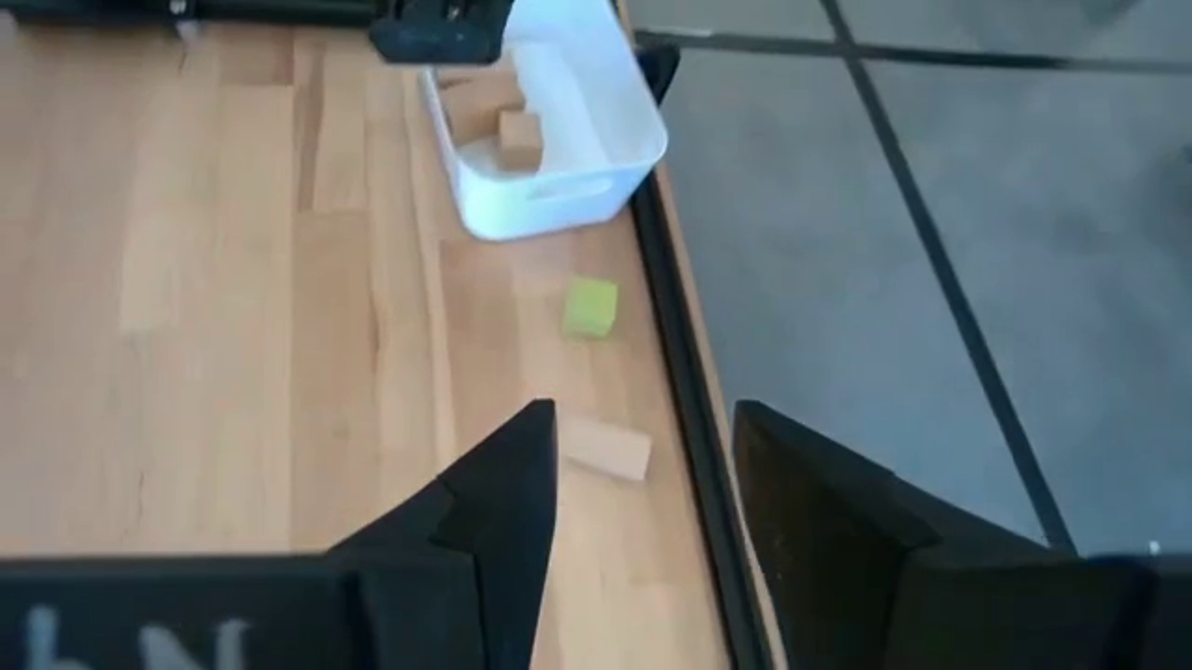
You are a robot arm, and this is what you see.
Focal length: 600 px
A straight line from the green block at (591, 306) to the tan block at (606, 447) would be 9.3 centimeters long.
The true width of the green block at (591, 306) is 3.3 centimeters.
